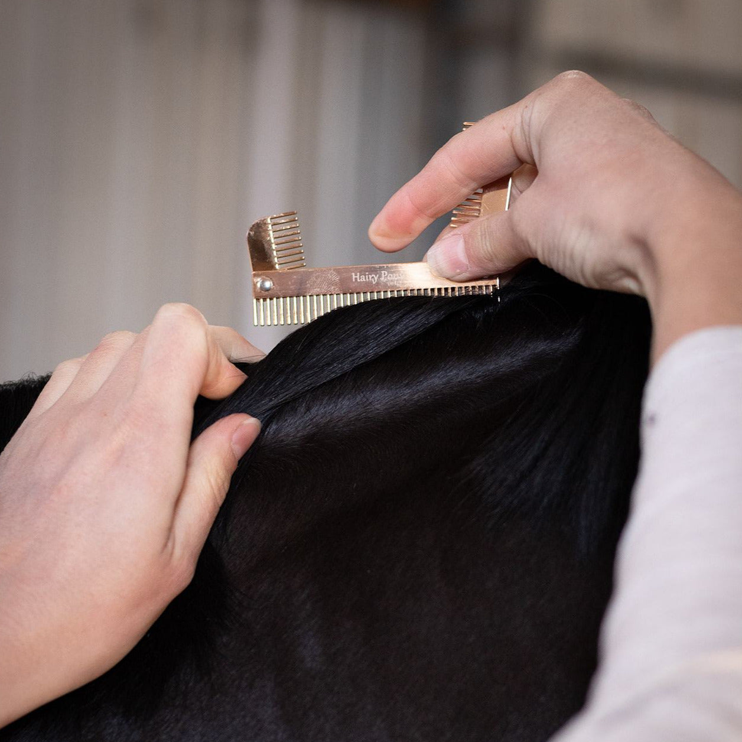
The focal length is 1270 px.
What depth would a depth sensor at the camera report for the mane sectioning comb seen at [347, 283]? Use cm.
51 cm
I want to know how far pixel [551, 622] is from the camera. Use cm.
42 cm
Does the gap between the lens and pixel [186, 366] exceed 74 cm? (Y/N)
N
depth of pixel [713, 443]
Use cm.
36 cm
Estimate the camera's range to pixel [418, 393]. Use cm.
50 cm
